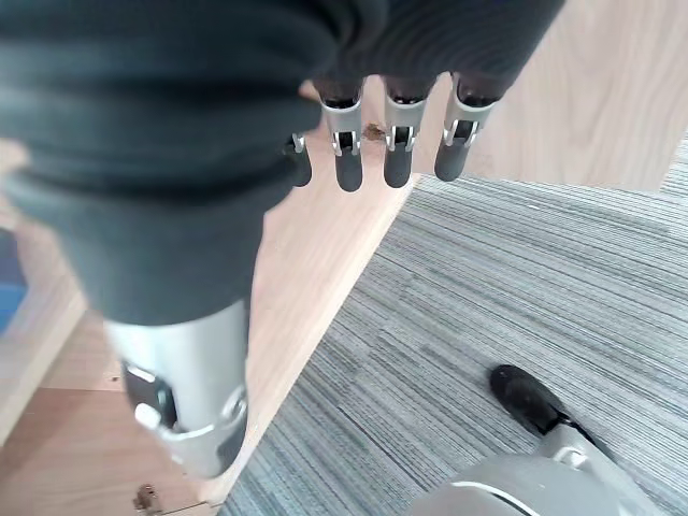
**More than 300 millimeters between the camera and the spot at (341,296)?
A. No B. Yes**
B

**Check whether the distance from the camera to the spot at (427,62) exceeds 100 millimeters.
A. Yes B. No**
B

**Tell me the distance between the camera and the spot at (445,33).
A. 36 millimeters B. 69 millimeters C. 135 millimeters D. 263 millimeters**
B

